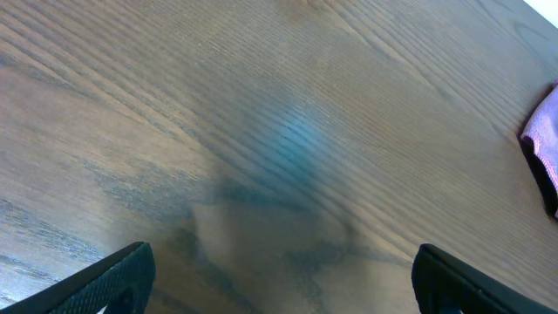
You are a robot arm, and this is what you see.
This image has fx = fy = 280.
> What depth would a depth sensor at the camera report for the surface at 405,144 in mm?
246 mm
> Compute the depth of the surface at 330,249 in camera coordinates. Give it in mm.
186 mm
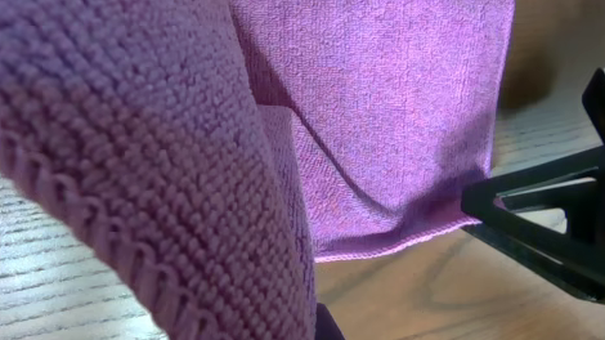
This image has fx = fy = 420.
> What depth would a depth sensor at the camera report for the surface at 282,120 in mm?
182 mm
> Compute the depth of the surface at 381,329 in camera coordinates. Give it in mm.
266 mm
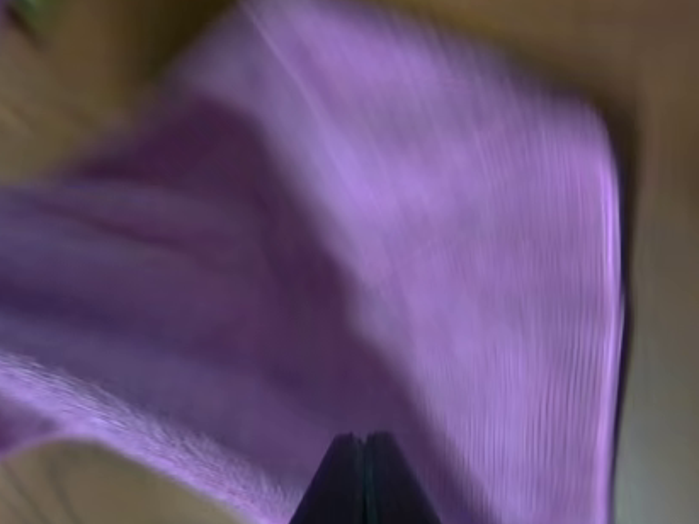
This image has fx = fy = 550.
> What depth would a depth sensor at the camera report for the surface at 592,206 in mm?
176 mm
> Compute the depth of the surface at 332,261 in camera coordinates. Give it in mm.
232 mm
